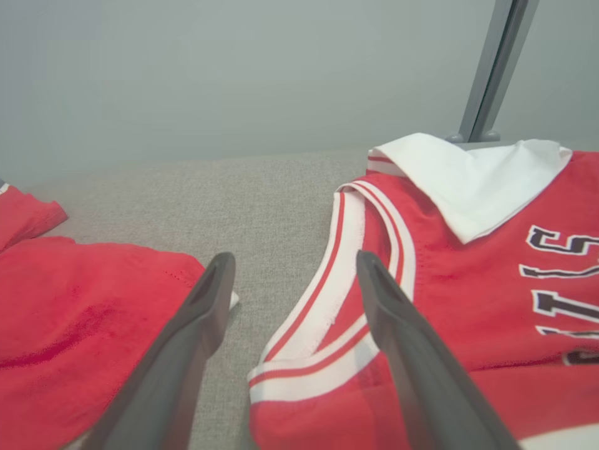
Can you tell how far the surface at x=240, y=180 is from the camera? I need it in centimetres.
The depth of the surface at x=240, y=180 is 28.1 cm.

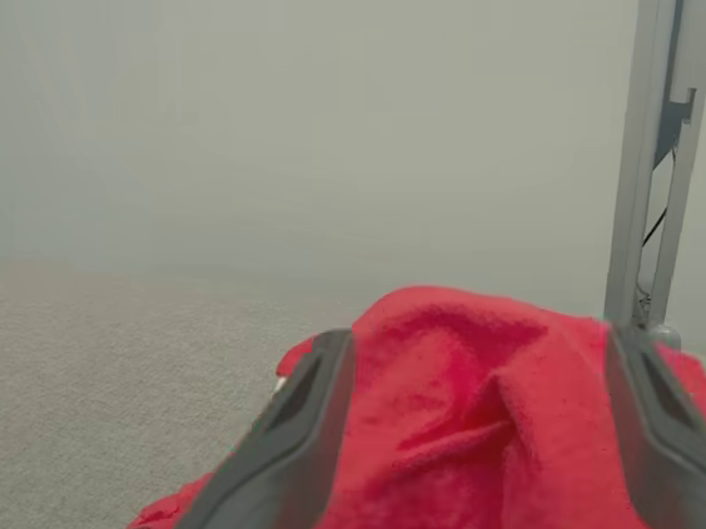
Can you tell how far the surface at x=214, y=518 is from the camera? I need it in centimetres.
The depth of the surface at x=214, y=518 is 7.2 cm.

